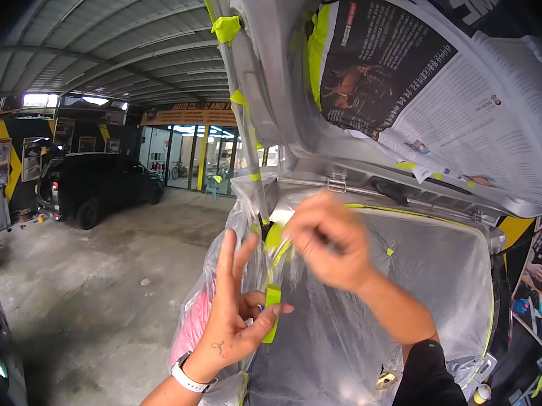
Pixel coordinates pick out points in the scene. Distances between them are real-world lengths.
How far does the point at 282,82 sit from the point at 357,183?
0.492m

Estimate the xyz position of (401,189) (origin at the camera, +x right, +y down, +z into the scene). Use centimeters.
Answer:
(44.1, -5.0, 60.9)

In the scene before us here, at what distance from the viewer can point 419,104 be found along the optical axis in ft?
0.813

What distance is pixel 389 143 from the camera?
0.408m

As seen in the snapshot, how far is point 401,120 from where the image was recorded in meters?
0.310

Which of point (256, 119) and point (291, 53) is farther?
point (256, 119)

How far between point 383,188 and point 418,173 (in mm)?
148

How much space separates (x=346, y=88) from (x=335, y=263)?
29.6 centimetres

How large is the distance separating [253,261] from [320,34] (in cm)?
49.5

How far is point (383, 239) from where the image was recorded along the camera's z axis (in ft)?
1.882

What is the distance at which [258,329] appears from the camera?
8.11 inches

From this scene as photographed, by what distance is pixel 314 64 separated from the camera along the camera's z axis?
0.881 feet

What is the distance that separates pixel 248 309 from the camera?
25.0 cm

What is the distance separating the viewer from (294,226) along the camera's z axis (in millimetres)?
208

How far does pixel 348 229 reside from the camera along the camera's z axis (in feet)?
0.623

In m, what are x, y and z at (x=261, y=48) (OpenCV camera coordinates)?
(-0.011, -0.171, 0.184)

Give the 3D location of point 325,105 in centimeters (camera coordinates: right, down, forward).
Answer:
(10.2, -18.7, 36.0)

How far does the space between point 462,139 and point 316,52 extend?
27.0cm

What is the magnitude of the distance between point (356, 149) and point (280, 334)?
1.751 ft
